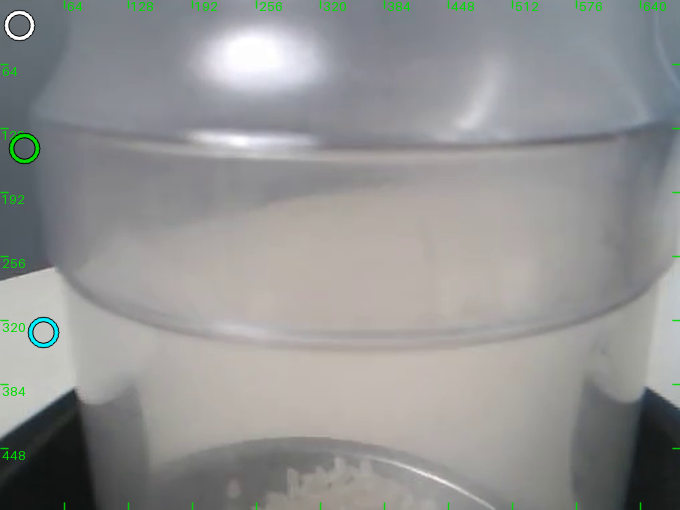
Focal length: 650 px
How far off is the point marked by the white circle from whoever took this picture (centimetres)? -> 69.7 cm.
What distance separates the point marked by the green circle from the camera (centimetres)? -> 74.9 cm.
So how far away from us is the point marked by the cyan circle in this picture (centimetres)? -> 42.5 cm.
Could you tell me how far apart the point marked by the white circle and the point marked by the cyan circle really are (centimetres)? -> 42.3 cm.
